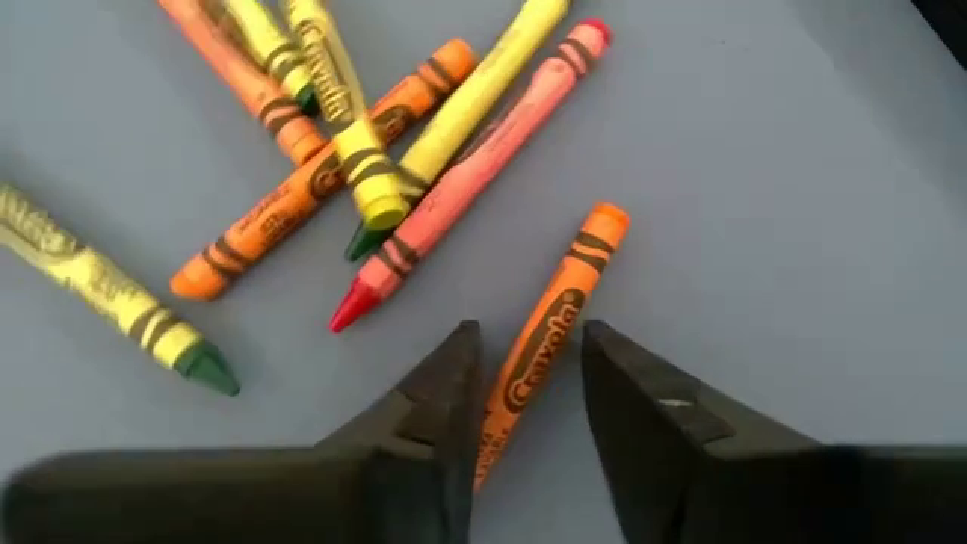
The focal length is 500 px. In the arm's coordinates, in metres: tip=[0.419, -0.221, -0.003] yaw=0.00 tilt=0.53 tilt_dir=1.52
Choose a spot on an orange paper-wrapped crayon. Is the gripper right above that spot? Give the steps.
Orange paper-wrapped crayon: pixel (546, 346)
Going straight down, the gripper lands at: (530, 354)
Offset right in the image ≈ 0.003 m
Offset up in the image ≈ 0.002 m
Image right, in the arm's axes = (cos(yaw), sin(yaw)) = (cos(0.00), sin(0.00)) = (1.000, 0.000)
Image up, in the arm's axes = (-sin(yaw), cos(yaw)) = (0.000, 1.000)
Move = offset right × image right + offset up × image up = 0.003 × (1.000, 0.000) + 0.002 × (0.000, 1.000) = (0.003, 0.002) m
Goal = tip + move = (0.419, -0.221) + (0.003, 0.002) = (0.422, -0.219) m
Length of the move = √(0.003² + 0.002²) = 0.004 m
Lined up (within 0.02 m)? 0.004 < 0.02, so yes
